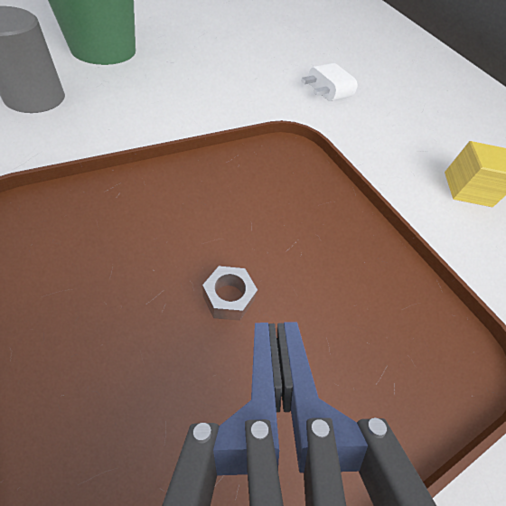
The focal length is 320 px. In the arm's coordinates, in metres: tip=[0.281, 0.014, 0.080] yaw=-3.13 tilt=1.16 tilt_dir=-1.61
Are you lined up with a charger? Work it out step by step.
Charger: pixel (331, 81)
Where the gripper would land if it went straight down: (258, 368)
Error right in the picture ≈ 0.080 m
Error up in the picture ≈ 0.272 m
Picture right, in the arm's axes = (cos(yaw), sin(yaw)) = (cos(-3.13), sin(-3.13)) = (-1.000, -0.012)
Picture up, in the arm's axes = (-sin(yaw), cos(yaw)) = (0.012, -1.000)
Move = error right × picture right + error up × picture up = 0.080 × (-1.000, -0.012) + 0.272 × (0.012, -1.000) = (-0.077, -0.273) m
New position = tip + move = (0.281, 0.014) + (-0.077, -0.273) = (0.204, -0.259) m
Length of the move = √((-0.077)² + (-0.273)²) = 0.284 m
Lined up (within 0.02 m)? 0.284 ≥ 0.02, so no
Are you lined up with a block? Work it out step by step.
Block: pixel (478, 174)
Where the gripper would land if it went straight down: (258, 368)
Error right in the picture ≈ 0.170 m
Error up in the picture ≈ 0.137 m
Picture right, in the arm's axes = (cos(yaw), sin(yaw)) = (cos(-3.13), sin(-3.13)) = (-1.000, -0.012)
Picture up, in the arm's axes = (-sin(yaw), cos(yaw)) = (0.012, -1.000)
Move = error right × picture right + error up × picture up = 0.170 × (-1.000, -0.012) + 0.137 × (0.012, -1.000) = (-0.168, -0.139) m
New position = tip + move = (0.281, 0.014) + (-0.168, -0.139) = (0.113, -0.125) m
Length of the move = √((-0.168)² + (-0.139)²) = 0.218 m
Lined up (within 0.02 m)? 0.218 ≥ 0.02, so no
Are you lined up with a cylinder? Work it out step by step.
Cylinder: pixel (26, 64)
Where the gripper would land if it went straight down: (258, 368)
Error right in the picture ≈ -0.168 m
Error up in the picture ≈ 0.203 m
Picture right, in the arm's axes = (cos(yaw), sin(yaw)) = (cos(-3.13), sin(-3.13)) = (-1.000, -0.012)
Picture up, in the arm's axes = (-sin(yaw), cos(yaw)) = (0.012, -1.000)
Move = error right × picture right + error up × picture up = -0.168 × (-1.000, -0.012) + 0.203 × (0.012, -1.000) = (0.170, -0.201) m
New position = tip + move = (0.281, 0.014) + (0.170, -0.201) = (0.451, -0.187) m
Length of the move = √(0.170² + (-0.201)²) = 0.263 m
Lined up (within 0.02 m)? 0.263 ≥ 0.02, so no
